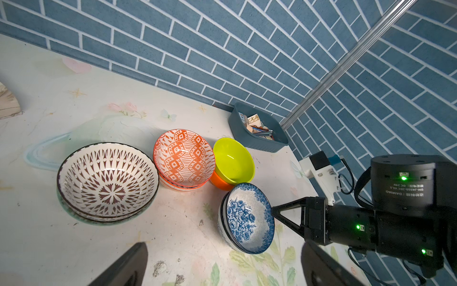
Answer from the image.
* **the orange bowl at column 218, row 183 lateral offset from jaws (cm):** 1.0 to the left
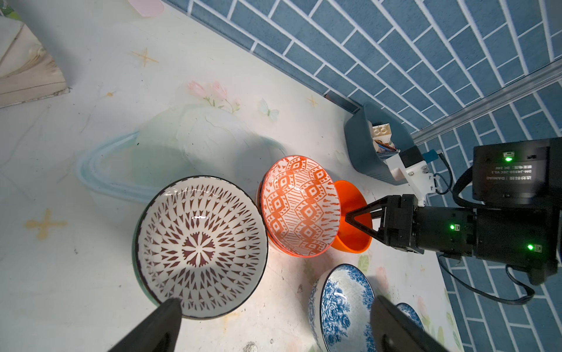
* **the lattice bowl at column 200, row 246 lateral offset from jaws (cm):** 7.9 to the left
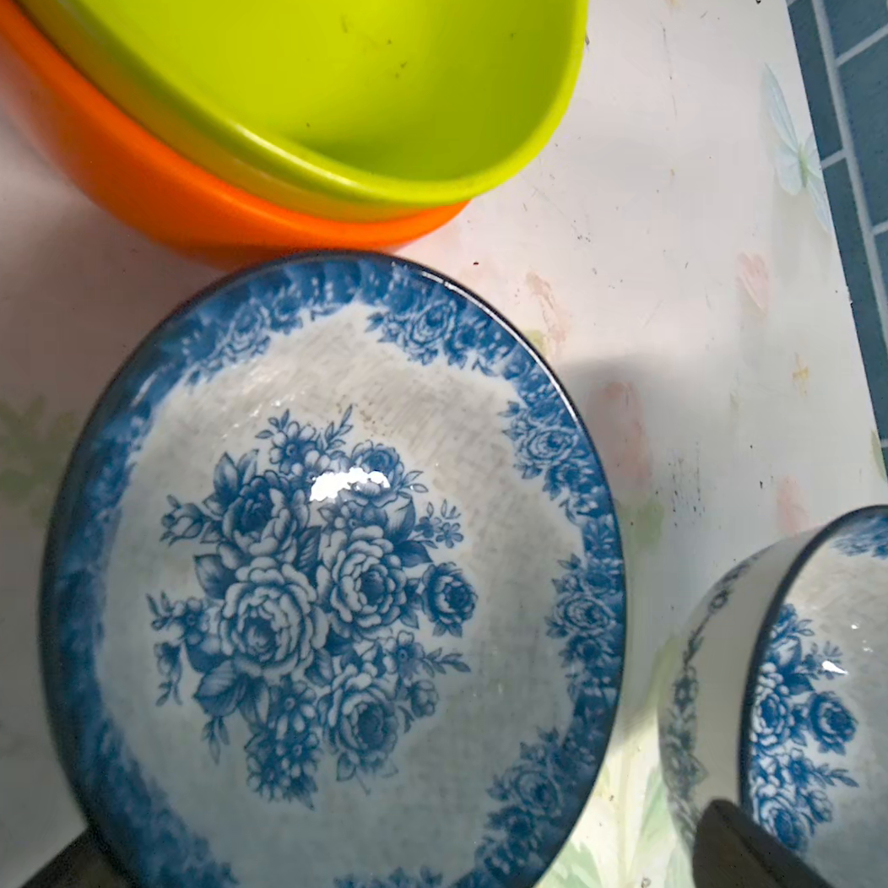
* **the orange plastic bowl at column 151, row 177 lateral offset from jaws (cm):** 4.2 to the left
